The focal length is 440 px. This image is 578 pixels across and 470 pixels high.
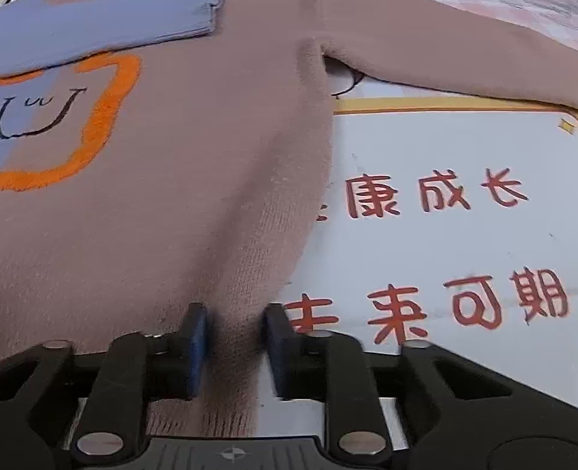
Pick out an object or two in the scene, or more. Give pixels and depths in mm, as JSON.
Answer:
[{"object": "sweater", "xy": [149, 180], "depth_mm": 210}, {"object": "printed mat", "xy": [472, 239], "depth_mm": 198}]

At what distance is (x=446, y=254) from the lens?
193 mm

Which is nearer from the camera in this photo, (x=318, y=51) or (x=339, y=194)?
(x=339, y=194)

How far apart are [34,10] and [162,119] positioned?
0.789ft

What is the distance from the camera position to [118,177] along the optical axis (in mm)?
212

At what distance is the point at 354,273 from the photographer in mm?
188

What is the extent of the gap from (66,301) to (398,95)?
21.9 cm

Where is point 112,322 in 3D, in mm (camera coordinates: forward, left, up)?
(148, 62, -32)

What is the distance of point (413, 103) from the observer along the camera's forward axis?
0.844 feet

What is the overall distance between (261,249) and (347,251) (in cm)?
4.6

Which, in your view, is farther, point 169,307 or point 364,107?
point 364,107

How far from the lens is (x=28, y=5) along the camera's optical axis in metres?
0.338

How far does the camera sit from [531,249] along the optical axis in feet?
0.635

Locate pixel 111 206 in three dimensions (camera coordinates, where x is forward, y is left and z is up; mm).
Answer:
(199, 84, 13)

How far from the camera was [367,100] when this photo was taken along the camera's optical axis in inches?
10.18

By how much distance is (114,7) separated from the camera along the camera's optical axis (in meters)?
0.323

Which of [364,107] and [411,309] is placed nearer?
[411,309]

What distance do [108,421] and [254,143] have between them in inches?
7.04
